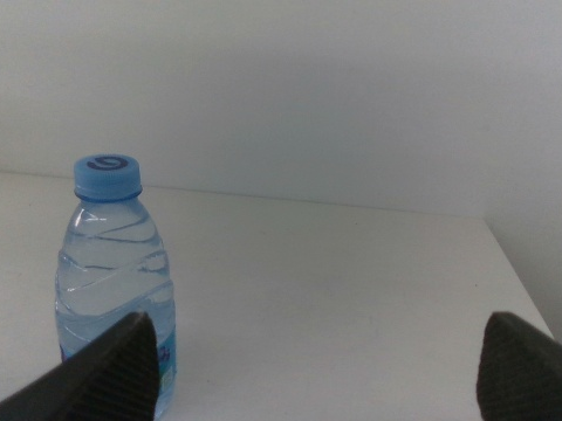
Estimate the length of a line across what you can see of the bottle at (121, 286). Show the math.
Physical size ≈ 6.2 cm
Endpoints: (56, 286), (172, 286)
Size in the image = 172 − 56 = 116 px
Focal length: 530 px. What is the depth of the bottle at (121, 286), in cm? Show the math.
Distance = focal length × physical size ÷ size in the image = 530 × 6.2 ÷ 116 = 28.3 cm
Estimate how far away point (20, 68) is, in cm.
61.2
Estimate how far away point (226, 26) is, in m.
0.58
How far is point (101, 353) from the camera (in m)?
0.10
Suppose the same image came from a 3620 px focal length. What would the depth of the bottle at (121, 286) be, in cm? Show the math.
Distance = focal length × physical size ÷ size in the image = 3620 × 6.2 ÷ 116 = 193.5 cm
